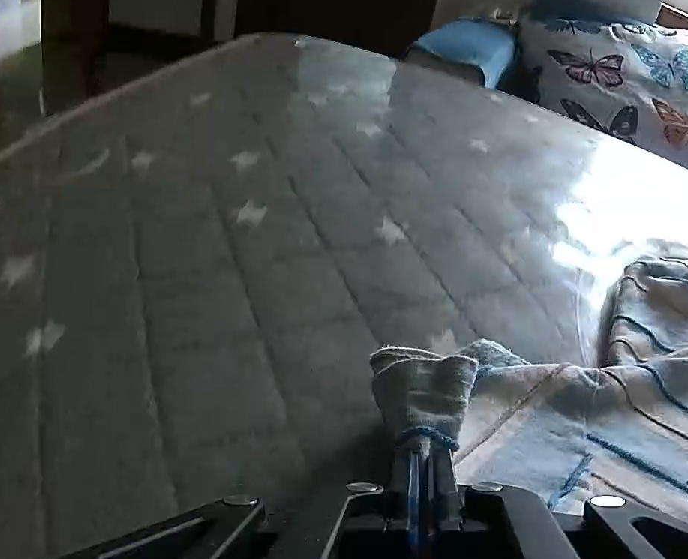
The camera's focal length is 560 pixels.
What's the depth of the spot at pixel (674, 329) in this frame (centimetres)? 30.6 cm.
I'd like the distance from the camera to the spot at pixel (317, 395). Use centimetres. 24.4 cm.
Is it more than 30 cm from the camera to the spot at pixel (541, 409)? No.
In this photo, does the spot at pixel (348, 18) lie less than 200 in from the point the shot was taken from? Yes.
